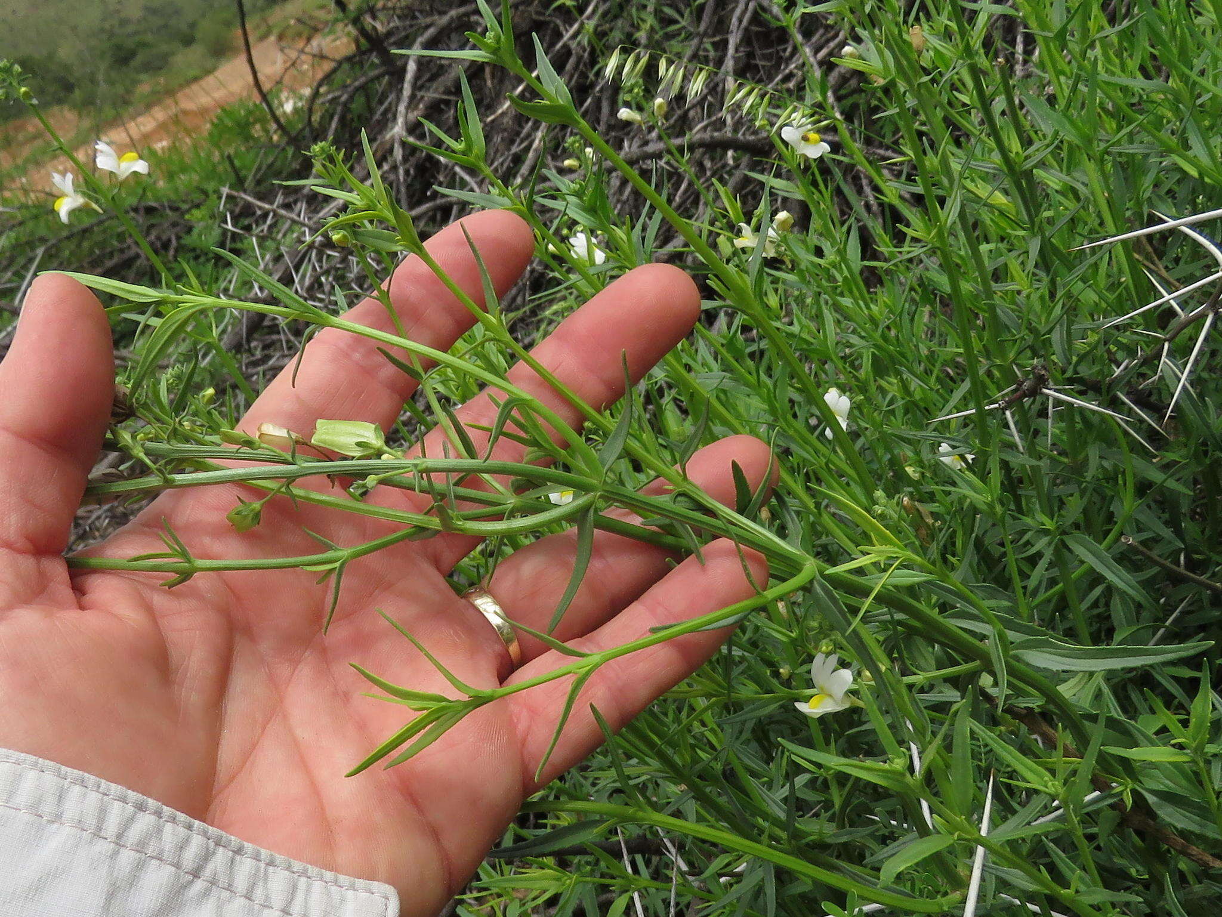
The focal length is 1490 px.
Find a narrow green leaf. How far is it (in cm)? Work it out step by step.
Location: (577, 565)
Opposite edges: (550, 632), (593, 505)
Size in pixels = √((593 − 550)² + (632 − 505)²) = 134 px
Physical size ≈ 2.4 cm
Depth = focal length × physical size / size in pixels = 1490 × 2.4 / 134 = 26.7 cm
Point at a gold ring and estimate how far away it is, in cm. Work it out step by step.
Location: (496, 620)
Opposite edges: (474, 588), (521, 664)
Size in pixels = √((521 − 474)² + (664 − 588)²) = 89 px
Physical size ≈ 2.0 cm
Depth = focal length × physical size / size in pixels = 1490 × 2.0 / 89 = 33.5 cm
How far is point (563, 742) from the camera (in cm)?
30.8
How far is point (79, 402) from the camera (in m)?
0.295
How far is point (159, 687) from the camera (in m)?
0.302
